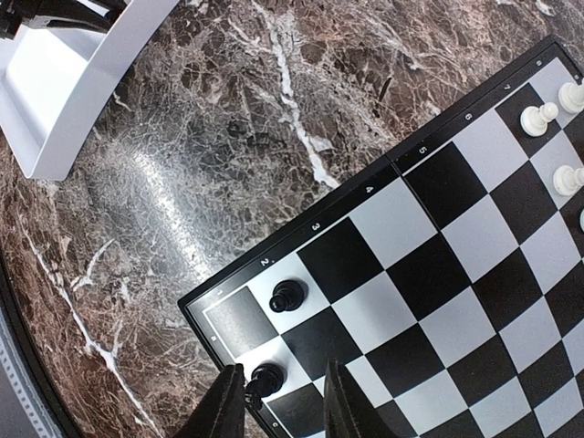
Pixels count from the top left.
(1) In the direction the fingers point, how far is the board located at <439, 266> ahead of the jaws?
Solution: approx. 5 cm
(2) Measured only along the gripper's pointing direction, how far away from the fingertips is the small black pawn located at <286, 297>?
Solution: approx. 5 cm
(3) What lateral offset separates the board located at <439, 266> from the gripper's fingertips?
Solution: right: 7 cm
